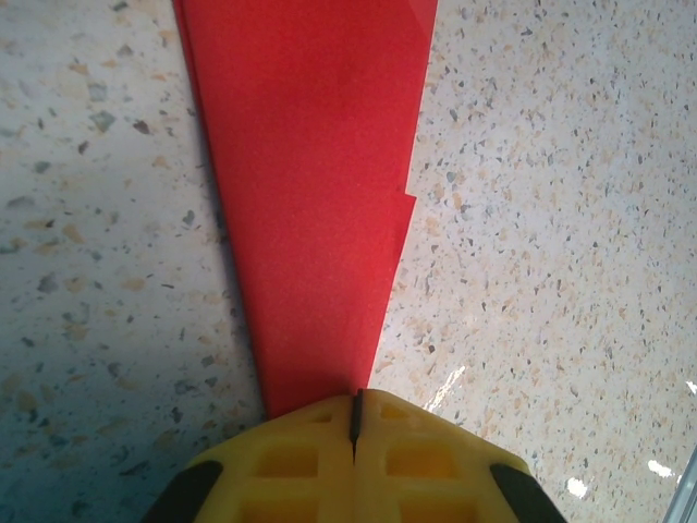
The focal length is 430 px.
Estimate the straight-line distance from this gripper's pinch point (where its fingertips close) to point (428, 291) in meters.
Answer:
0.036

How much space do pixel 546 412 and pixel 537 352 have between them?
0.022 meters

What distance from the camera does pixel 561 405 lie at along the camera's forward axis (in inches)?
5.67

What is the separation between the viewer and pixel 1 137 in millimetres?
60

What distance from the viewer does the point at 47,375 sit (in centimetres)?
6.5

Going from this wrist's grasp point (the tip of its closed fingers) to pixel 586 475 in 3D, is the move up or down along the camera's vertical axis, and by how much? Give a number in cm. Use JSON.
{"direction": "down", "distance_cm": 4.5}

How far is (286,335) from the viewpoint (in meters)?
0.082

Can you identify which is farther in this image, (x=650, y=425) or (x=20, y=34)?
(x=650, y=425)

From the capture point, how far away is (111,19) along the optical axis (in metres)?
0.067

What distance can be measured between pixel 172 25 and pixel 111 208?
33 millimetres

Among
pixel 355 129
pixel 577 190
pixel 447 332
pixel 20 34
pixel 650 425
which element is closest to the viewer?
pixel 20 34

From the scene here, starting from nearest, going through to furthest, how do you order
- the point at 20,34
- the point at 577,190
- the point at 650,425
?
the point at 20,34 < the point at 577,190 < the point at 650,425

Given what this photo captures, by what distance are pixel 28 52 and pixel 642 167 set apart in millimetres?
197

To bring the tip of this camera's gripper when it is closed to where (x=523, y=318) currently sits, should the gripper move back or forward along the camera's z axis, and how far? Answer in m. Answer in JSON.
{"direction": "forward", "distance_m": 0.037}

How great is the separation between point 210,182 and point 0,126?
3.0 centimetres

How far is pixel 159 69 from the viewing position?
7.1 cm

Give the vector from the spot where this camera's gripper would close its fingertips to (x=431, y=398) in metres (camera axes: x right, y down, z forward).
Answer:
(0.020, 0.001, 0.017)

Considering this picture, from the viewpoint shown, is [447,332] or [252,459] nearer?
[252,459]

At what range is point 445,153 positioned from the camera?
109 mm

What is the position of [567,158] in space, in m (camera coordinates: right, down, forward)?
(0.073, -0.034, 0.139)

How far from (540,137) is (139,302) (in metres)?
0.120

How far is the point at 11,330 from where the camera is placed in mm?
62

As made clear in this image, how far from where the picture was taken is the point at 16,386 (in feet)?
0.206

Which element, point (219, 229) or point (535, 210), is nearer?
point (219, 229)

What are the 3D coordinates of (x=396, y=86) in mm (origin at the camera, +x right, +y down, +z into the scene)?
(11, -38, 92)

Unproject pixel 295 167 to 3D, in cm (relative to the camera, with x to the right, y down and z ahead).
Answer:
(-1.0, -1.8, 8.1)
